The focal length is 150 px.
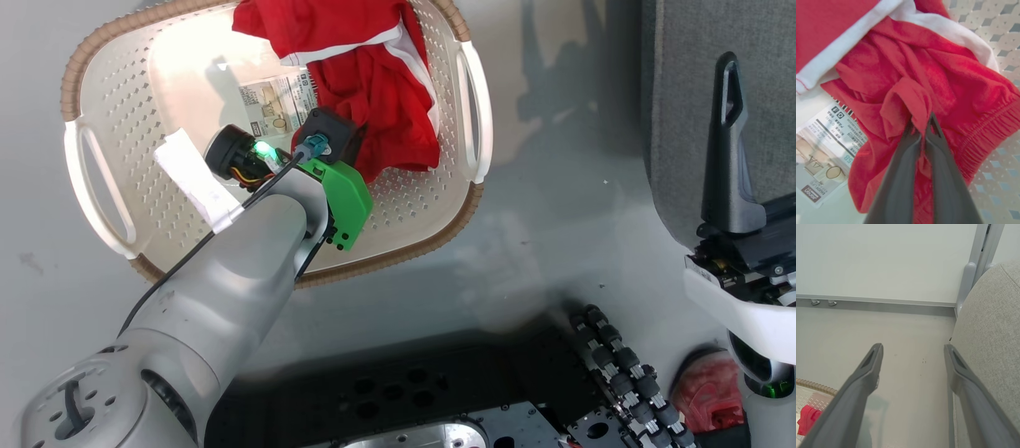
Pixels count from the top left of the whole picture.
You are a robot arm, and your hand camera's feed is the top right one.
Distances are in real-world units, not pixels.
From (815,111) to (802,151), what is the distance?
0.033 meters

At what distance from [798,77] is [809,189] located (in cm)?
9.4

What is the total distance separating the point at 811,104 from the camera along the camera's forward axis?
0.407 ft

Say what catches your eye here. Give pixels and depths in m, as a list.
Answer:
- printed paper label (812,155): 0.128 m

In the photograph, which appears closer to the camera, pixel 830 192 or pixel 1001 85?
pixel 1001 85

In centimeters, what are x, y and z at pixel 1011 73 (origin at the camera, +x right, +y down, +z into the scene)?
(7.5, -2.8, 10.3)

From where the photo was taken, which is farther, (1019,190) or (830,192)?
(830,192)

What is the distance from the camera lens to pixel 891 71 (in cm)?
11.4

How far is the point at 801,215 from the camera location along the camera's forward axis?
131 mm

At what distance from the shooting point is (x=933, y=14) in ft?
0.331

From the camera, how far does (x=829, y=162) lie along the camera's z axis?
0.132 metres

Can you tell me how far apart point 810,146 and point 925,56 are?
0.116 m

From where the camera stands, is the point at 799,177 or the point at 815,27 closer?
the point at 815,27

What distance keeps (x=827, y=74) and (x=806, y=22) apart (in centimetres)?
3.8

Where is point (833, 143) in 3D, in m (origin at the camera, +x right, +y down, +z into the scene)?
(-0.062, 0.026, 0.131)

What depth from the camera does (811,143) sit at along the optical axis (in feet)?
0.416

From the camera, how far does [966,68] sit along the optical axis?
105 mm

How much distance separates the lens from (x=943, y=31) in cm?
10.5
